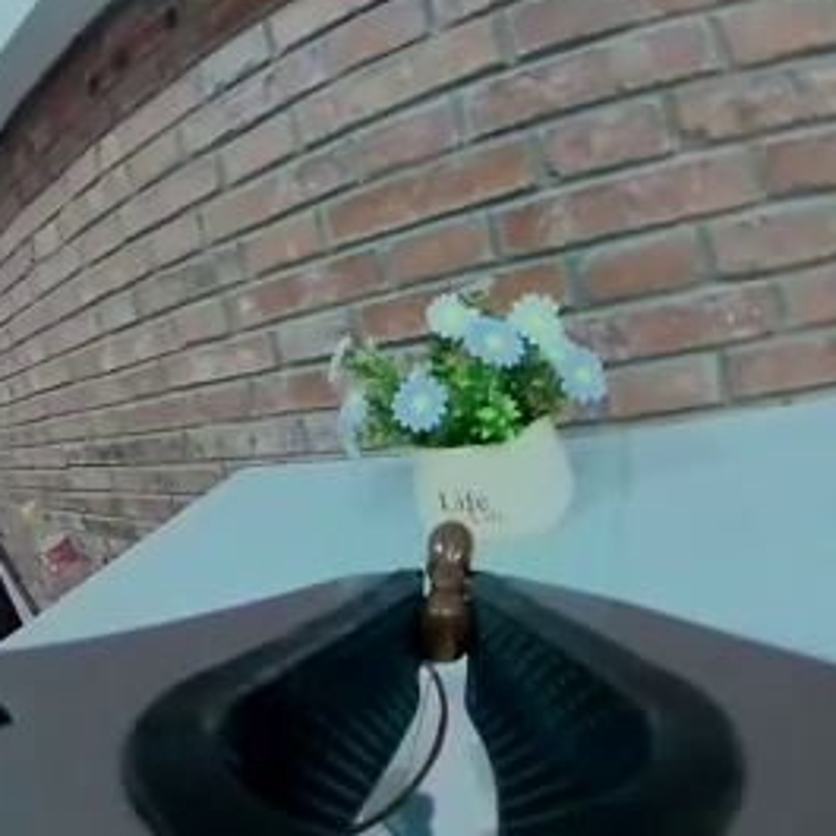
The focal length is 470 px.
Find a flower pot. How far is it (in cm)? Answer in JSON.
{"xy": [487, 474], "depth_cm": 32.4}
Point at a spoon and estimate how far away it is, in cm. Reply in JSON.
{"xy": [446, 575], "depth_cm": 10.6}
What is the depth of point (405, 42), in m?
0.420
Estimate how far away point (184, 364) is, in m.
0.646
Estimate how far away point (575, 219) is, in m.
0.414
